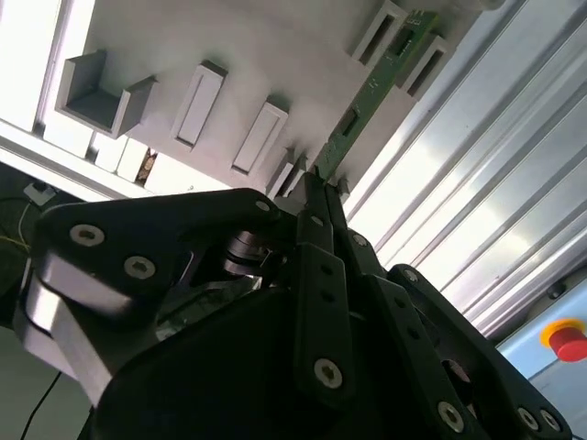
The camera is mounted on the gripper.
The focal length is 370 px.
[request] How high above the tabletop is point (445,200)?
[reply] About 0.0 in.
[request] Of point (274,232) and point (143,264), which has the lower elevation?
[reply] Point (274,232).
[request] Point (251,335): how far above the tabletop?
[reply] About 8.0 in.
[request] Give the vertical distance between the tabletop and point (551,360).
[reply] About 1.5 in.
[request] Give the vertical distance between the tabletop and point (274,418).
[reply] About 8.7 in.
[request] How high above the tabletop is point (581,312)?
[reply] About 1.4 in.
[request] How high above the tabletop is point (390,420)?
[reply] About 8.5 in.
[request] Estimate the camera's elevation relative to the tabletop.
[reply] About 10.0 in.
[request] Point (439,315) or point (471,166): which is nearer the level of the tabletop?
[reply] Point (471,166).
